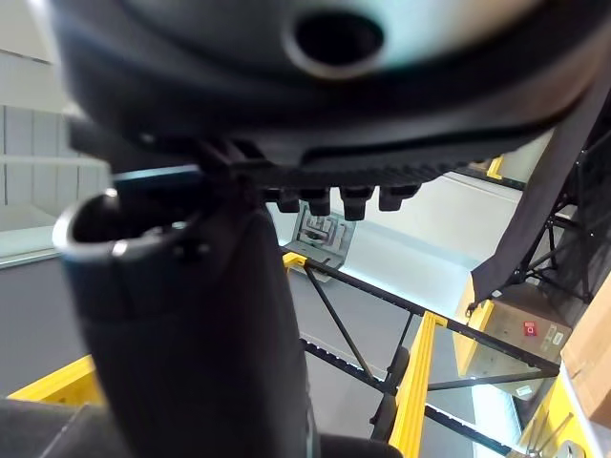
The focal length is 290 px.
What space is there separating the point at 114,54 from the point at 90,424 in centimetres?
14.9

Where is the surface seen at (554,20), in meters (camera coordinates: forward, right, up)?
(0.043, 0.037, 0.033)

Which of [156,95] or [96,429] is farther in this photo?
[96,429]

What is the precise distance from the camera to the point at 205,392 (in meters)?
0.062

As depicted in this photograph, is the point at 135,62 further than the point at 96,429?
No

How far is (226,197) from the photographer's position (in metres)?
0.060

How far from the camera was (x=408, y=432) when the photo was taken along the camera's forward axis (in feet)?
2.241

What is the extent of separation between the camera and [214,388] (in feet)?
0.205

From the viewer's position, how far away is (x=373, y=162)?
6.1 centimetres

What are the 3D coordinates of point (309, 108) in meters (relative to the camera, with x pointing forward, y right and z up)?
(0.051, 0.000, 0.022)

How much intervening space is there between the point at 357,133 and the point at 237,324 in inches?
1.83

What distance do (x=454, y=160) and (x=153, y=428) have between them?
0.283 feet

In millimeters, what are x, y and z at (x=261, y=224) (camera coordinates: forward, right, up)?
(68, -12, 2)

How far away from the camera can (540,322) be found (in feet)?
5.020

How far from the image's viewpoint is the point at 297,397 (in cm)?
8.2

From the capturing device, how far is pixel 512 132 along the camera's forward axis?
2.16 inches

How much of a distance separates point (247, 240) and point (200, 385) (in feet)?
0.105

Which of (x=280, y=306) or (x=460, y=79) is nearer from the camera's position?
(x=460, y=79)

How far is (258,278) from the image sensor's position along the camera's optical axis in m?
0.066

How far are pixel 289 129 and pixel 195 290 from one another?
0.036 meters

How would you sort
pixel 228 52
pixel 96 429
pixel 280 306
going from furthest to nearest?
pixel 96 429
pixel 280 306
pixel 228 52

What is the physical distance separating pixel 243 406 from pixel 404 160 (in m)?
0.066

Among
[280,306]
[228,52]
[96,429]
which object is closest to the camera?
[228,52]
